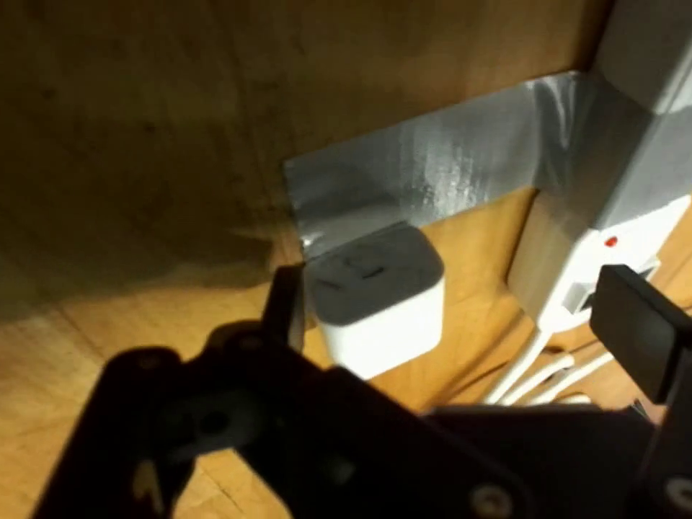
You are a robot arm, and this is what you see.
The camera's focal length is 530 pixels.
In camera coordinates, pixel (x=179, y=122) has a depth of 4.5 inches.
The camera is separated from pixel (x=219, y=36) by 4.1 inches.
When pixel (x=68, y=405) and pixel (x=535, y=454) are compared by camera distance, the farther is pixel (x=68, y=405).
Pixel (x=471, y=187) appears at a camera distance of 6.8 inches.
